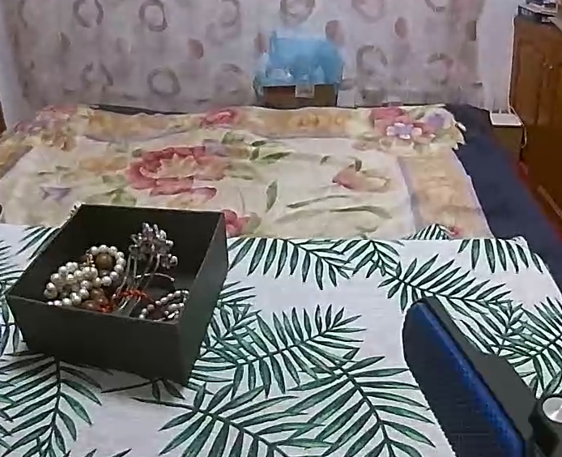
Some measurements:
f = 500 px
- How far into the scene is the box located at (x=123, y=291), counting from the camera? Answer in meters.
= 0.334
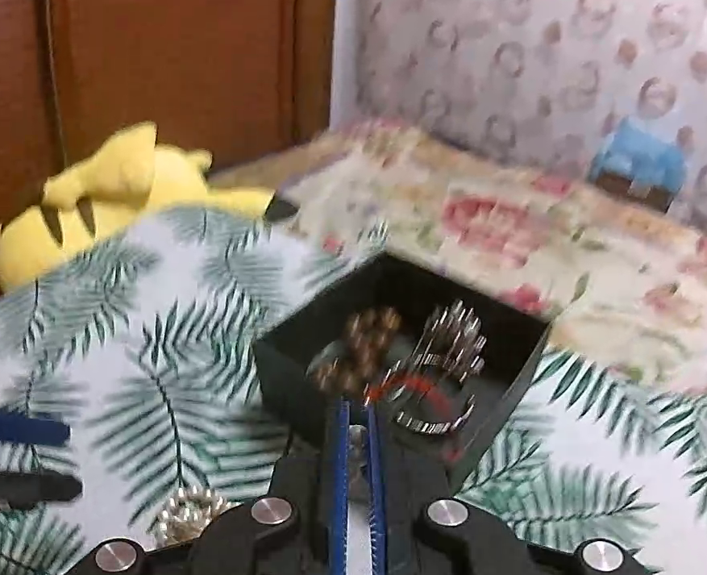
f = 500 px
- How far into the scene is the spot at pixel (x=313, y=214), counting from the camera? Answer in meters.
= 1.057
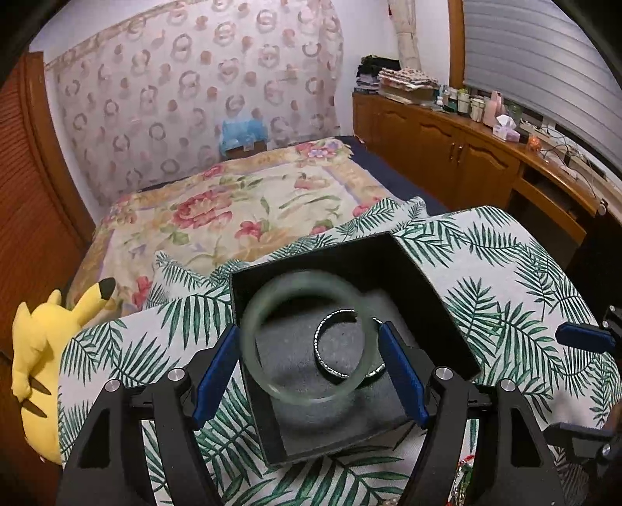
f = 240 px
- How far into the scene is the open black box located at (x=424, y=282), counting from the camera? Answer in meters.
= 0.149
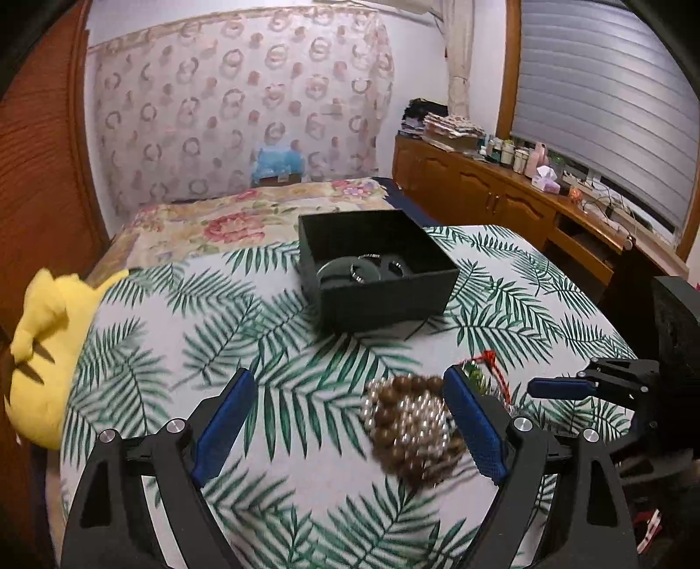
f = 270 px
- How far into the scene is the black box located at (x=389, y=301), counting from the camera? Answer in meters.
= 0.225
